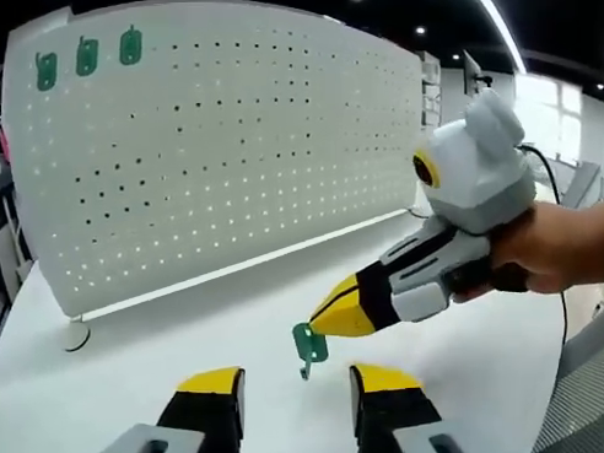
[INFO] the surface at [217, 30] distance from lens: 0.235m
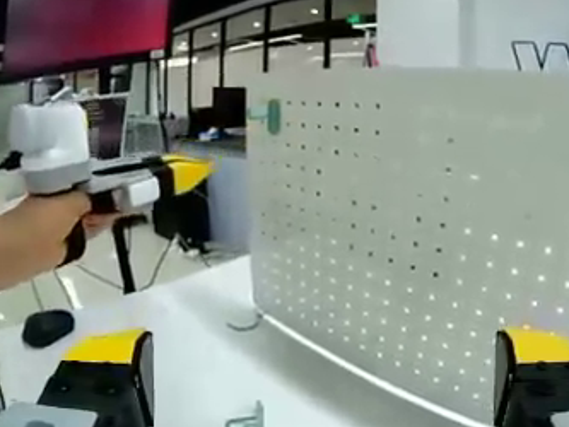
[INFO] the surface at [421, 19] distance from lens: 2.234m
